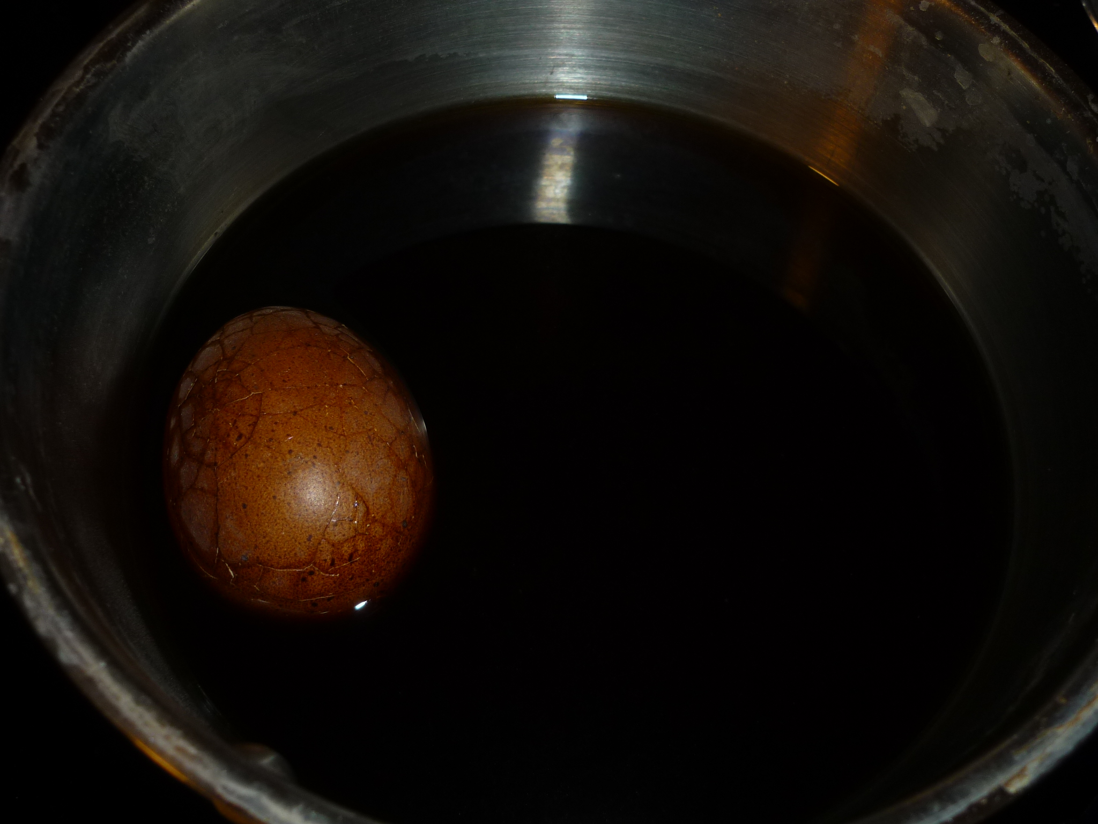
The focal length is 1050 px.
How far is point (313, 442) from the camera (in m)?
0.15
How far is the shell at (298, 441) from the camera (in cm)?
17.7
